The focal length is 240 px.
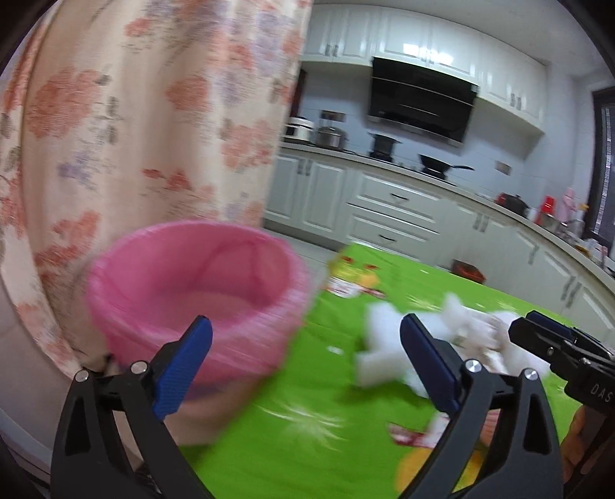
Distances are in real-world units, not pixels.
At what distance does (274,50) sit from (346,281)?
0.59 meters

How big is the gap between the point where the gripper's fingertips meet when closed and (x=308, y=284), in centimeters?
10.8

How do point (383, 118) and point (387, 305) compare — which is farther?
point (383, 118)

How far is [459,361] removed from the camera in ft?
0.23

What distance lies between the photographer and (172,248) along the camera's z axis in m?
0.31

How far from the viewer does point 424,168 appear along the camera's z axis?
1642 millimetres

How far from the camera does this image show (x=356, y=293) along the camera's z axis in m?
0.36

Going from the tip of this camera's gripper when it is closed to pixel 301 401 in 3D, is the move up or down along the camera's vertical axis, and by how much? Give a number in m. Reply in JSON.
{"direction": "down", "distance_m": 0.103}

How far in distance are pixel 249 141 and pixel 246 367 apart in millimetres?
512

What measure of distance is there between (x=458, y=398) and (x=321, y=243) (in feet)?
6.29

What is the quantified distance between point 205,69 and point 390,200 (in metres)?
1.54

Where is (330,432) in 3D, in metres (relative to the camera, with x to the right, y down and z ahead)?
(0.021, 0.157, 0.162)

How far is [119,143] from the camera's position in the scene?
0.24 metres

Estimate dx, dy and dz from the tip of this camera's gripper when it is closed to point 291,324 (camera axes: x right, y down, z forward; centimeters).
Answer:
(-1.3, 2.6, 6.3)

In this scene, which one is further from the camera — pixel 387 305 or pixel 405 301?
pixel 405 301

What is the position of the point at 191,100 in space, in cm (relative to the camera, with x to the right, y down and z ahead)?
(-19.0, -25.1, 29.7)

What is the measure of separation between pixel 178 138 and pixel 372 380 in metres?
0.43

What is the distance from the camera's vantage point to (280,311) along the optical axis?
187 mm

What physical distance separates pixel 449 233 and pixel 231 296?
1649mm

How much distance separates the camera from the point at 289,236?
206.2cm

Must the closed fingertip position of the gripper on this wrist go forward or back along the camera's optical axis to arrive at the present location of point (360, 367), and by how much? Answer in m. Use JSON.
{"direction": "forward", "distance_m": 0.061}

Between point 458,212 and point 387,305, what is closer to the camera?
point 387,305

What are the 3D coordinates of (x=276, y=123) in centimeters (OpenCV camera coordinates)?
(-8.2, -36.2, 58.6)

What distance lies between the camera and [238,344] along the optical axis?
0.15 meters

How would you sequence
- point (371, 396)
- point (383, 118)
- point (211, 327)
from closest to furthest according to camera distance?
1. point (211, 327)
2. point (371, 396)
3. point (383, 118)

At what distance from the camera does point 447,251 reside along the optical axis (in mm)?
1554

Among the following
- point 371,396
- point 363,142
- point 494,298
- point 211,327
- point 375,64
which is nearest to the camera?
point 211,327
